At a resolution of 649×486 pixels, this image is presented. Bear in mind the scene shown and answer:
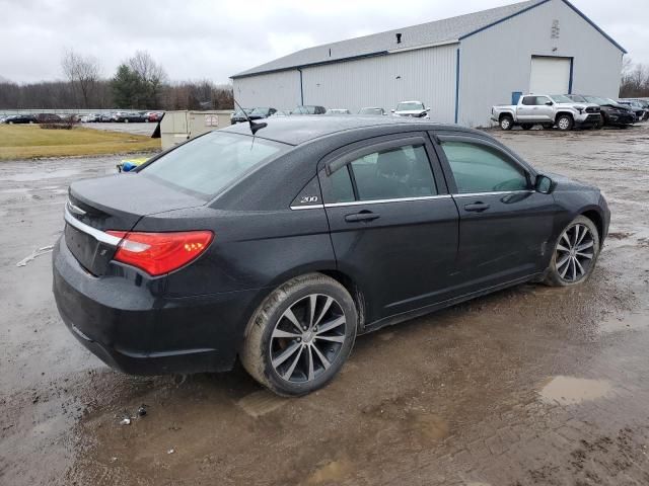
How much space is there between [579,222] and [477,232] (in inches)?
56.8

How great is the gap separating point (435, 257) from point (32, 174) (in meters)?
13.6

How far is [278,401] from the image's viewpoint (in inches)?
124

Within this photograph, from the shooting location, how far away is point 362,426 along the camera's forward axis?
9.50ft

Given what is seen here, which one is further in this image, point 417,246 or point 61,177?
point 61,177

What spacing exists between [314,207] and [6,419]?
209 cm

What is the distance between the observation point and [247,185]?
301cm

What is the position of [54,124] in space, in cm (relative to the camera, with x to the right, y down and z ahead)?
(-2288, -1009, 4566)

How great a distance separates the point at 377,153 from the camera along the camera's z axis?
3.52m

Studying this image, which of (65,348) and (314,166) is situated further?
(65,348)

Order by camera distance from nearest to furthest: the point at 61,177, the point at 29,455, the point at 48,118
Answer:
1. the point at 29,455
2. the point at 61,177
3. the point at 48,118

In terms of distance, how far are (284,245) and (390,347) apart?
52.1 inches

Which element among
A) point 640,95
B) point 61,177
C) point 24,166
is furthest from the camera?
point 640,95

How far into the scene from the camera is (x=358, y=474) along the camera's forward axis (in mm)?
2533

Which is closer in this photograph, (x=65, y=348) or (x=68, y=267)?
(x=68, y=267)

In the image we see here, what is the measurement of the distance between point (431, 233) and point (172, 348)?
182 centimetres

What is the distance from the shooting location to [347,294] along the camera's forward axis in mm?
3268

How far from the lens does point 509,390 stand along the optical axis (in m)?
3.23

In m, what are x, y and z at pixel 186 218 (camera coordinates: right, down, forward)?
(-0.71, -0.13, 2.76)

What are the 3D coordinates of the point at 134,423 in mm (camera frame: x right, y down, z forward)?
(-1038, 988, 2943)

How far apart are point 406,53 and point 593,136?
14.3 m

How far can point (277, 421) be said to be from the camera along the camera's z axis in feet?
9.70

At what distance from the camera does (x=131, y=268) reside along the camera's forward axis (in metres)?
2.70
